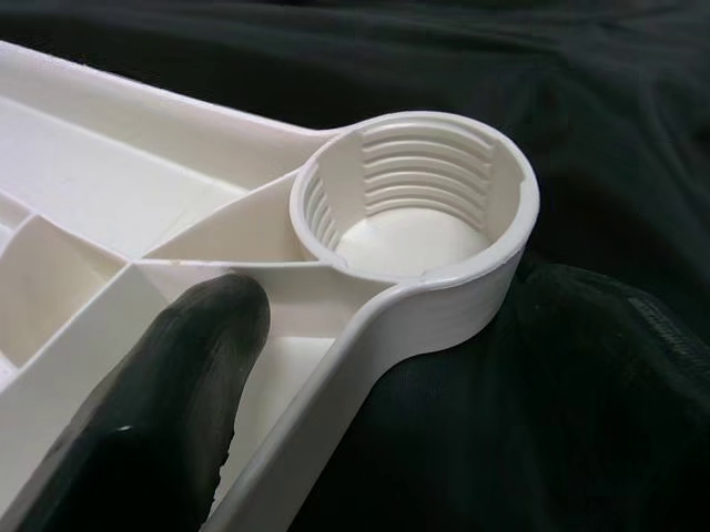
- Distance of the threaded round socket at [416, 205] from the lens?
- About 5.5 inches.
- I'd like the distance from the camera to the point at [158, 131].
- 6.7 inches or so.
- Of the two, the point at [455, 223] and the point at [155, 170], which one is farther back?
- The point at [155, 170].
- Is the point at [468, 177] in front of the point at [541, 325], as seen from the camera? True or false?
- False.
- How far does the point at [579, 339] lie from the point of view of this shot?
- About 3.0 inches.
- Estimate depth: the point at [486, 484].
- The point at [486, 484] sits about 3.6 inches away.
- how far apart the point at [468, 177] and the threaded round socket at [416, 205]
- Somewhere around 0.8 inches.
